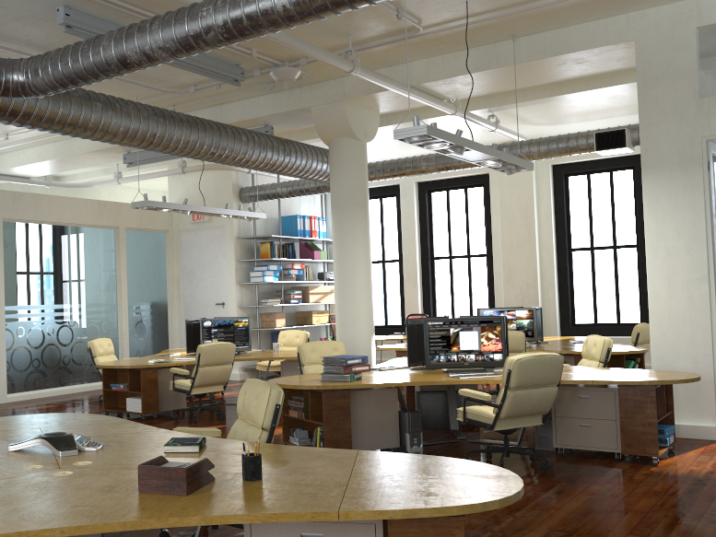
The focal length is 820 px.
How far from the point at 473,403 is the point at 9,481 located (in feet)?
23.2

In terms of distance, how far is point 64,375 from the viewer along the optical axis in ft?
44.8

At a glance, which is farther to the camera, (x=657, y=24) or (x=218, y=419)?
(x=218, y=419)

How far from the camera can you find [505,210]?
16.9 metres

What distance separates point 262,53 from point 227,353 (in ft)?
12.3

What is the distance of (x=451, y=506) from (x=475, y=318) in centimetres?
552

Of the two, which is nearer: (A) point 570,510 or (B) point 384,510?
(B) point 384,510

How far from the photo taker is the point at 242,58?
9.74 meters

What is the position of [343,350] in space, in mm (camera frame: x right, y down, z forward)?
(-190, 997, 10113)

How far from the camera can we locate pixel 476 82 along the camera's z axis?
1066cm

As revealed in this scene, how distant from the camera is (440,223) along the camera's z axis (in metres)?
24.3

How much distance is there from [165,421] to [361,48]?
5.21 m

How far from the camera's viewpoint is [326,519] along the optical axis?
3.09 meters

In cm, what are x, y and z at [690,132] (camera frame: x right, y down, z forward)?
(327, -137, 917)

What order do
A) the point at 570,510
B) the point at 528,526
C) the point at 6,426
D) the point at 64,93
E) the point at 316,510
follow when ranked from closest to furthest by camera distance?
the point at 316,510 < the point at 6,426 < the point at 528,526 < the point at 570,510 < the point at 64,93

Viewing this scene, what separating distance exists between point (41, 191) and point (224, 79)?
8.91m

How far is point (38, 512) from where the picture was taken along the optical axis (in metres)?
2.99

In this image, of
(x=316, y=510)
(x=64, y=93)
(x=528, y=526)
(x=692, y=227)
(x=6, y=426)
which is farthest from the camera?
(x=692, y=227)

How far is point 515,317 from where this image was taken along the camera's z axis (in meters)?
13.0

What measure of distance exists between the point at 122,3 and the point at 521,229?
10847mm

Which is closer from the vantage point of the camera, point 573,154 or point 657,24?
point 657,24

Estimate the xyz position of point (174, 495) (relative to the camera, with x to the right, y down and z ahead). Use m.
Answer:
(-0.75, 0.94, 3.31)

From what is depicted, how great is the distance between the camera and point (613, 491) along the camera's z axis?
673cm
